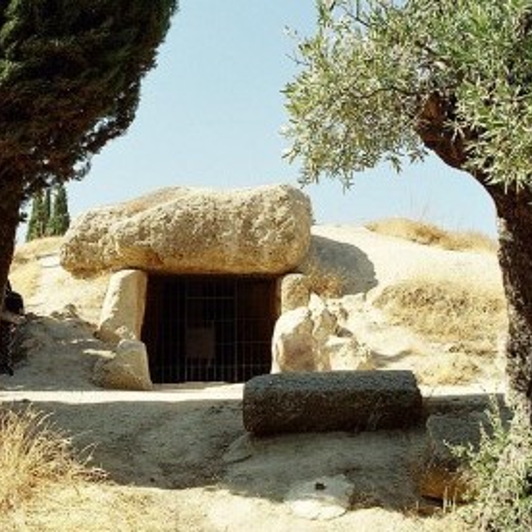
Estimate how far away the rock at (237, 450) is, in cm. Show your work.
Edge pixels: (223, 463), (253, 439)
Actual size ~ 32.8 cm
Size in pixels = sqrt((253 - 223)**2 + (463 - 439)**2) = 38 px
Focal length ~ 910 px
Distance from the camera = focal length * actual size / size in pixels = 910 * 32.8 / 38 = 785.5 cm
